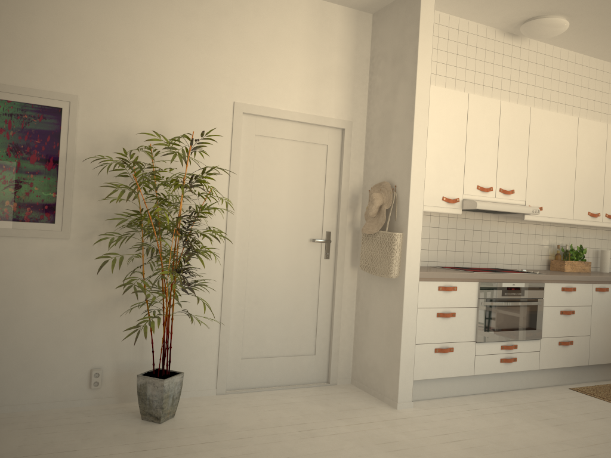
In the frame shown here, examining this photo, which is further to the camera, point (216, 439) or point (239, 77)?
point (239, 77)

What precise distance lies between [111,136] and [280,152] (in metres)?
1.17

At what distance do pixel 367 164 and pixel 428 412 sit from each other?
6.03 feet

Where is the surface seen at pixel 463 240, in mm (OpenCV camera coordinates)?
(1378, 130, 4601)

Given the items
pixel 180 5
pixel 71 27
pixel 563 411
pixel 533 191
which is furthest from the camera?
pixel 533 191

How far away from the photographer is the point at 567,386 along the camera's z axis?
4413 mm

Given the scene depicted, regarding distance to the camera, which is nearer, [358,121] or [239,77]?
[239,77]

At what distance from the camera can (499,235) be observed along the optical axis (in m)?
4.79

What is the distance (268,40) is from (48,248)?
2.03 m

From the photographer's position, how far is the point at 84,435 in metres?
2.84

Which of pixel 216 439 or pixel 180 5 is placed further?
pixel 180 5

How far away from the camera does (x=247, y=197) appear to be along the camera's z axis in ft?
12.3

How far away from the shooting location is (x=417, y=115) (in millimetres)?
3611

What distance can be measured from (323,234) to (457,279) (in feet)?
3.43

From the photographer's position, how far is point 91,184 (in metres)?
3.28

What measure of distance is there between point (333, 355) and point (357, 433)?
97 cm

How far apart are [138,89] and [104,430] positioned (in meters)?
2.06

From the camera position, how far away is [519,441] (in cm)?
313

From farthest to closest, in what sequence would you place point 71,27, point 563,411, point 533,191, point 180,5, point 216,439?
1. point 533,191
2. point 563,411
3. point 180,5
4. point 71,27
5. point 216,439

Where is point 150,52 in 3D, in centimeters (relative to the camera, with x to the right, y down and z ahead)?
(-100, -112, 342)

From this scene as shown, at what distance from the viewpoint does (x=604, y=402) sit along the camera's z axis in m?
4.02

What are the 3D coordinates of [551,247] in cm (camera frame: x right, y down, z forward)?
(236, 21, 508)

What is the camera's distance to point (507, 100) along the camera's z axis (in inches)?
171
